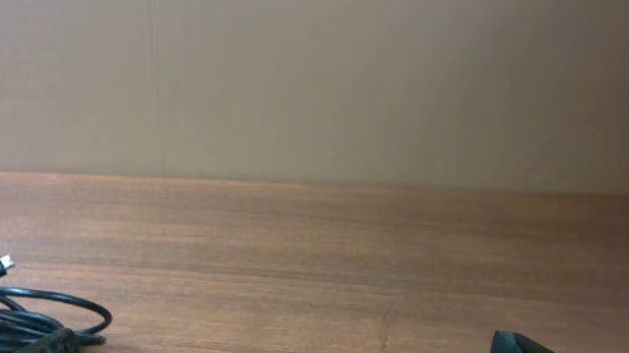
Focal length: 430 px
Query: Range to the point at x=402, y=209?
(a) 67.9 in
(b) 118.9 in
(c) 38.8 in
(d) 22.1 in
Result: d
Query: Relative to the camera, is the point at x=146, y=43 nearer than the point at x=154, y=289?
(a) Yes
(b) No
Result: b
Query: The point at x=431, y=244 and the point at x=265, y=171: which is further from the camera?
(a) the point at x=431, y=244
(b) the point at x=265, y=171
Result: b
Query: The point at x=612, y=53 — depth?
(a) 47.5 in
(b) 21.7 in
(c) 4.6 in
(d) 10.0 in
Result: b
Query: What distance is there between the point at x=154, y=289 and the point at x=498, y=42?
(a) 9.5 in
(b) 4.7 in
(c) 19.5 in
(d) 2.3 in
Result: c
